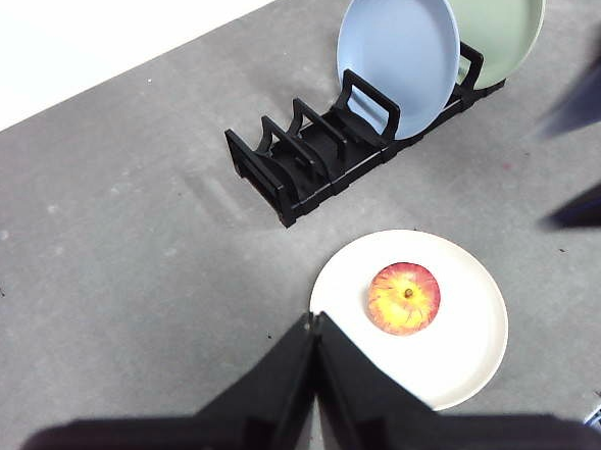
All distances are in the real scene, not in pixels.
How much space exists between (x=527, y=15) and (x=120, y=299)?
1.983 ft

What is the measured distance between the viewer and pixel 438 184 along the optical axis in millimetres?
600

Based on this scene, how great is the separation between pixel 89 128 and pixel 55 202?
0.140m

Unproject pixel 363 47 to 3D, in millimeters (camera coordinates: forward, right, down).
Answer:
(633, 86, -241)

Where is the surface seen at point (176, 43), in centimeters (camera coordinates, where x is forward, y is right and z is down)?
(81.8, -21.5, -31.4)

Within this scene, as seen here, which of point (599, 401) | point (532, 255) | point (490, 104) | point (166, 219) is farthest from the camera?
point (490, 104)

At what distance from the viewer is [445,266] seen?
51.7 centimetres

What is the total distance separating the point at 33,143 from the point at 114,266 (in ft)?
0.912

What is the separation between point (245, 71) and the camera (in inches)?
30.06

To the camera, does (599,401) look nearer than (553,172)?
Yes

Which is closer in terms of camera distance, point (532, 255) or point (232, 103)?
point (532, 255)

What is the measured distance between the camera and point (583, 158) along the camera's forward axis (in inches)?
23.63

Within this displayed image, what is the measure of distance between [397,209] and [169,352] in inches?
12.50

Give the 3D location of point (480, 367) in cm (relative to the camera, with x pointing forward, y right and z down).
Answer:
(45.0, 17.7, 14.1)

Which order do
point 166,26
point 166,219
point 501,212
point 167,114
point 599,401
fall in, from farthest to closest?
1. point 166,26
2. point 167,114
3. point 166,219
4. point 501,212
5. point 599,401

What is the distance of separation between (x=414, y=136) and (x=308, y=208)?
0.183 m

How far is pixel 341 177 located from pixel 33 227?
405 millimetres

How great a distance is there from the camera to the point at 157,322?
1.718 ft

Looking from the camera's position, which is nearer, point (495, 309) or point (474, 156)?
point (495, 309)

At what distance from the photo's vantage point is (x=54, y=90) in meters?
0.744

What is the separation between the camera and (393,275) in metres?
0.480

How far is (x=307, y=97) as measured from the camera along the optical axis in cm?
71.7

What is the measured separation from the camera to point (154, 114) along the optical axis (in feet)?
2.367
